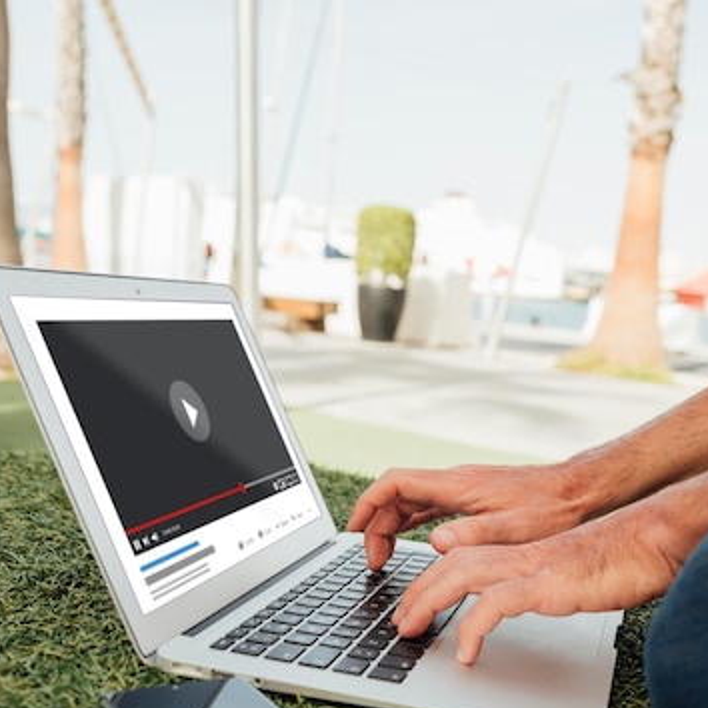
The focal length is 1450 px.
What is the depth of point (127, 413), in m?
0.757
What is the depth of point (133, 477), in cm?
73.8
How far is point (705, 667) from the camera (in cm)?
59.8
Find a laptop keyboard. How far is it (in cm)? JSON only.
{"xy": [341, 621], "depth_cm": 74.5}
